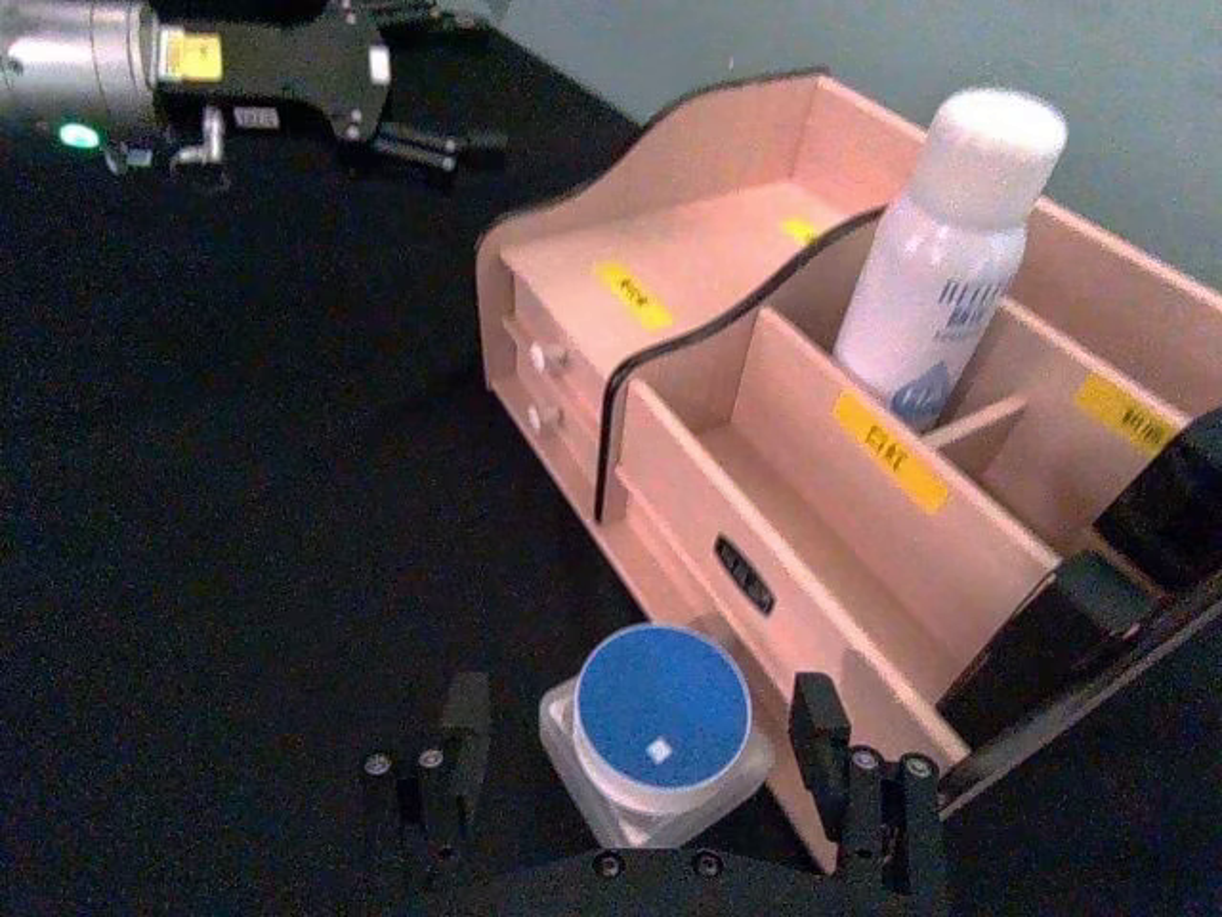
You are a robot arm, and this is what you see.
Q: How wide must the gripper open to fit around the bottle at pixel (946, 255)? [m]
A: Maybe 0.042 m.
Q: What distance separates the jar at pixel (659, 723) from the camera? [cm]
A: The depth is 22.0 cm.
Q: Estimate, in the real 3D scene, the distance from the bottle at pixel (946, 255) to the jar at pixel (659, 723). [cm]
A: 16.0 cm or so.
